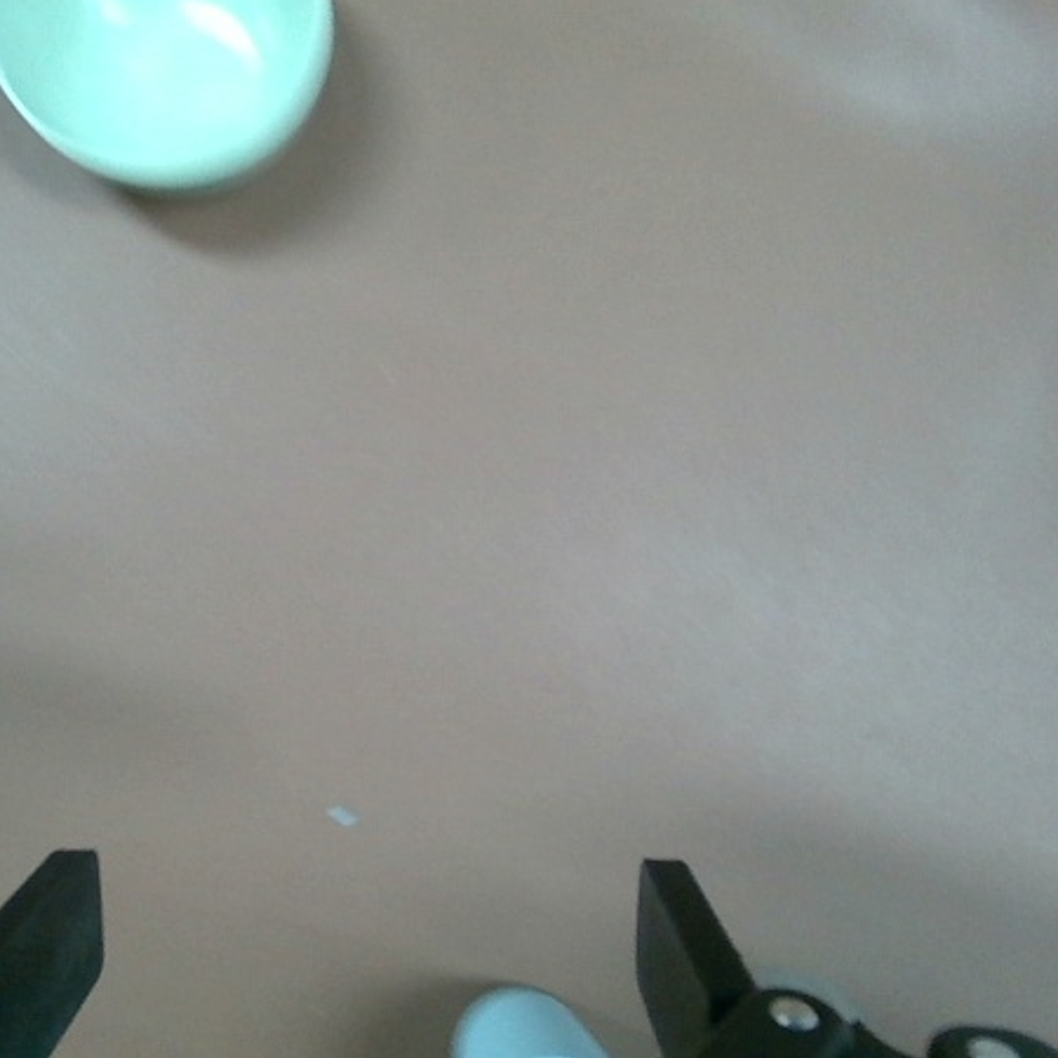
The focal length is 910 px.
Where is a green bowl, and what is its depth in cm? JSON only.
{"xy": [168, 88], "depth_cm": 39.9}
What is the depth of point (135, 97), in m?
0.397
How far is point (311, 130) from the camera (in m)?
0.410
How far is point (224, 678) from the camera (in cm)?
40.7
